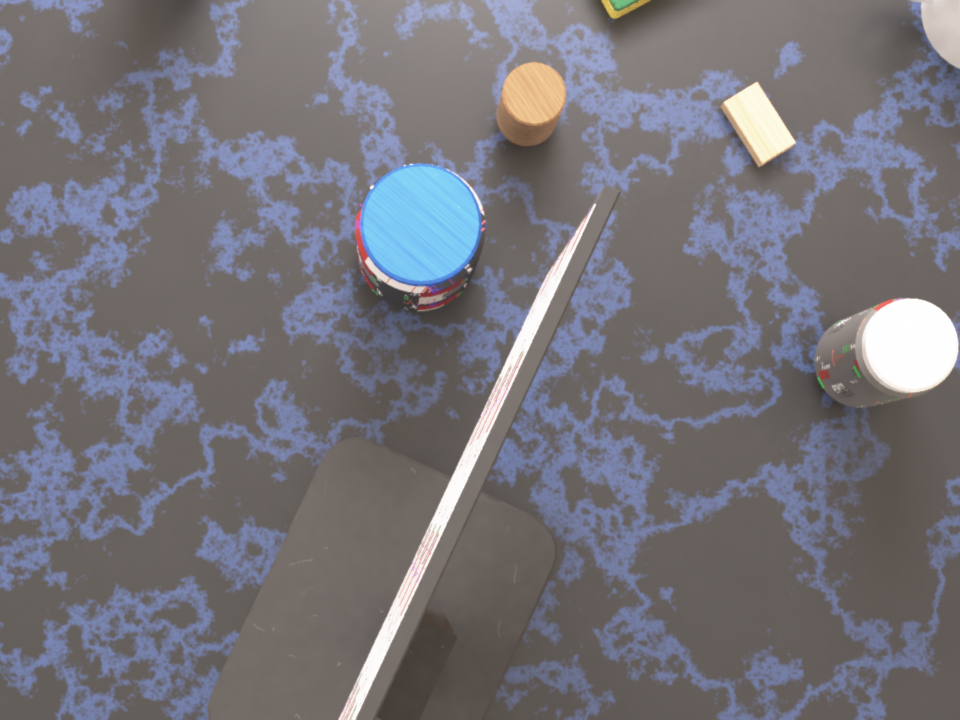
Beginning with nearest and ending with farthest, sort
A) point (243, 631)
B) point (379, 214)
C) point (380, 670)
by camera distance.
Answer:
1. point (380, 670)
2. point (379, 214)
3. point (243, 631)

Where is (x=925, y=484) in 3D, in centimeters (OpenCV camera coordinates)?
(30.1, 8.4, 134.8)

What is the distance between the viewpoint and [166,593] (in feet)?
4.328

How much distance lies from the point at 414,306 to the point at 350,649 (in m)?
0.229

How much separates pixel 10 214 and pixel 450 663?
41.8cm

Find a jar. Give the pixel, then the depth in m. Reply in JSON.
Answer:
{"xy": [886, 353], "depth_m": 1.207}

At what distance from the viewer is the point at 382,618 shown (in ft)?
4.313

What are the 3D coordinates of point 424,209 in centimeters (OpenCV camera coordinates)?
(-3.4, -9.1, 120.7)

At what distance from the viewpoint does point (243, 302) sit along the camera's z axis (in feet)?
4.383

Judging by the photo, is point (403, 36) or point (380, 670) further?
point (403, 36)

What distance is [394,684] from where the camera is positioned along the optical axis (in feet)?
3.426

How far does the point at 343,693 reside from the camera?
1.310m

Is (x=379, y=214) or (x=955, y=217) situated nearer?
(x=379, y=214)

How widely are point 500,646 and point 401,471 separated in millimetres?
133

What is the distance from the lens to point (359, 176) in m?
1.346

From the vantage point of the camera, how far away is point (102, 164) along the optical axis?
1.339 meters

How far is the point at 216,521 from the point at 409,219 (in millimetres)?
261

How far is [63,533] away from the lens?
4.328ft
